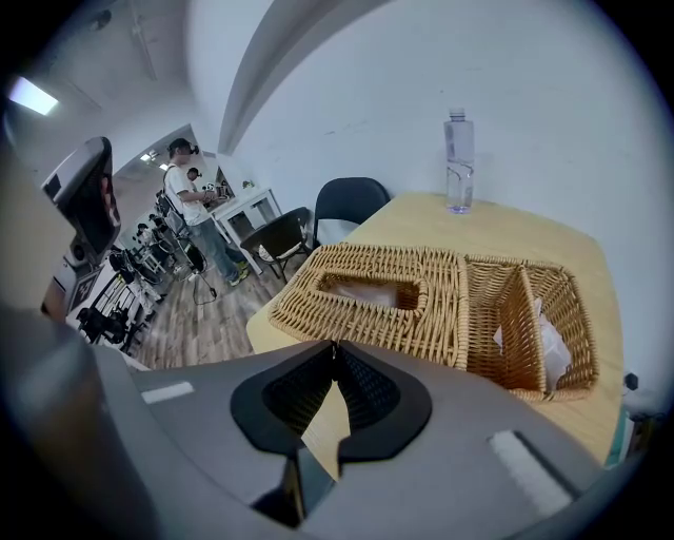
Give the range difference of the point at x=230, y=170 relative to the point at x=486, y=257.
~1.71 m.
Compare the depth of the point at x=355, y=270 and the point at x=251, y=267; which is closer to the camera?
The point at x=355, y=270.
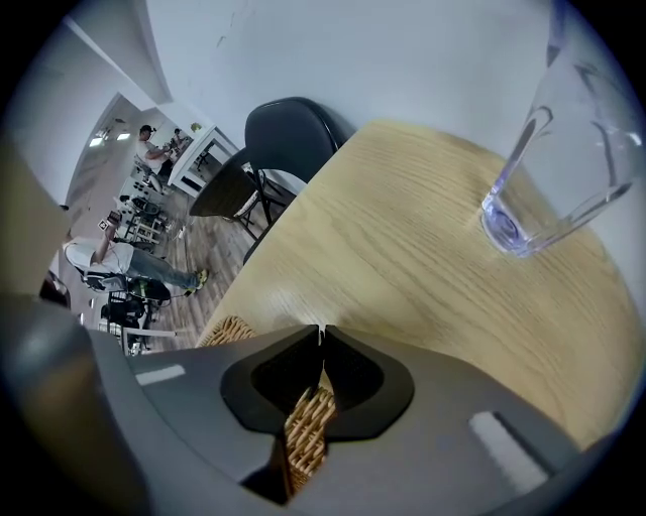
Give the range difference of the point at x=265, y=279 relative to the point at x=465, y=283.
~0.07 m.
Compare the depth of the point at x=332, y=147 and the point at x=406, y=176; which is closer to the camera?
The point at x=406, y=176.
